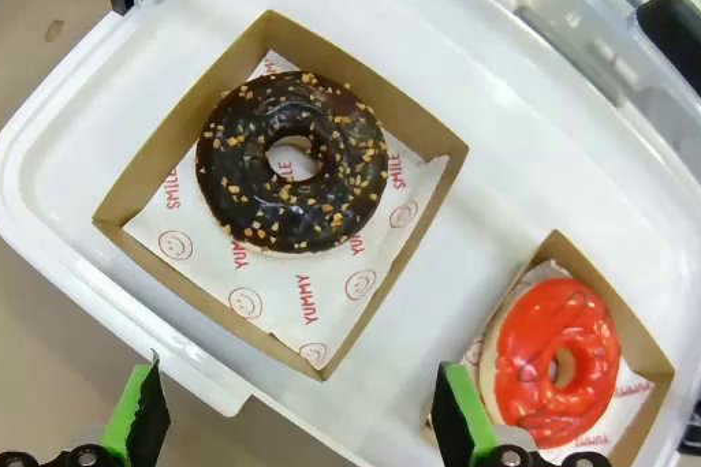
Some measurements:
1. Going left to right through the image, is the red glazed donut at (551, 350) the first of the chocolate donut at (268, 210) and the red glazed donut at (551, 350) you would count?
no
2. If someone said the chocolate donut at (268, 210) is to the right of the red glazed donut at (551, 350) in this photo, would they be wrong?
yes
